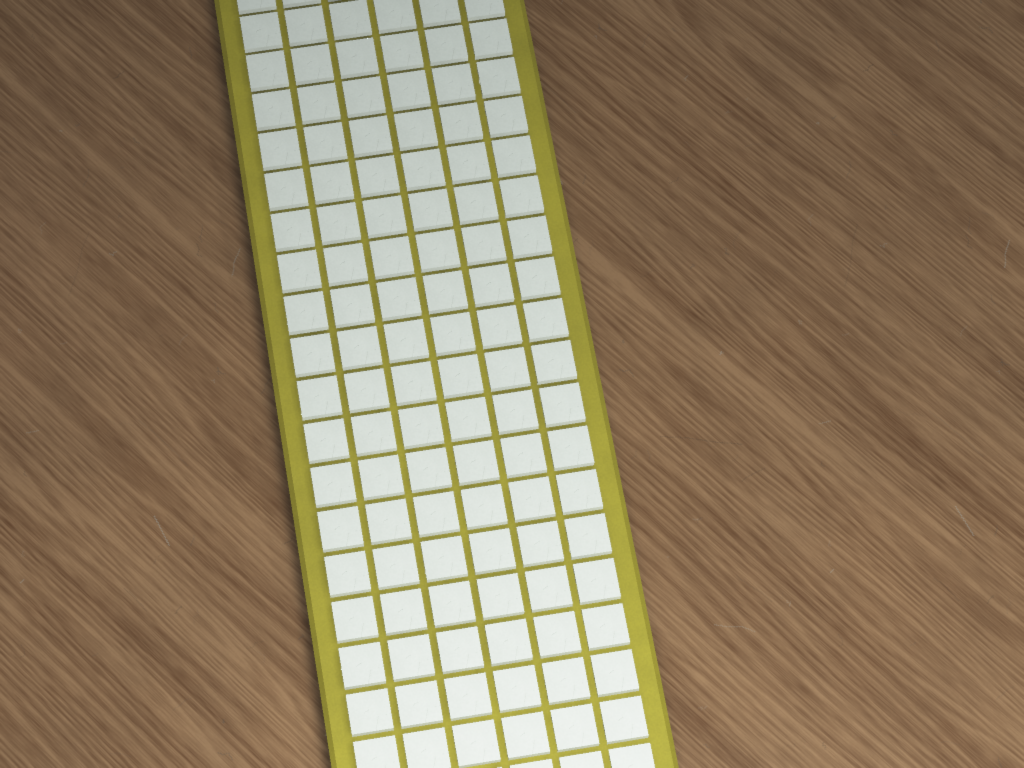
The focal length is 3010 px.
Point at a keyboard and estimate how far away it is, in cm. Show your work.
Position in the image: (438, 391)
Edges: (277, 409), (596, 361)
Apparent span = sqrt((596 - 277)^2 + (409 - 361)^2) = 323 px
Real span: about 12.9 cm
Distance = focal length * real span / apparent span = 3010 * 12.9 / 323 = 120.2 cm
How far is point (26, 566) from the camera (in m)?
1.186
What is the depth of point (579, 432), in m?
1.193
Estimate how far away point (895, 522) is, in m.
1.197
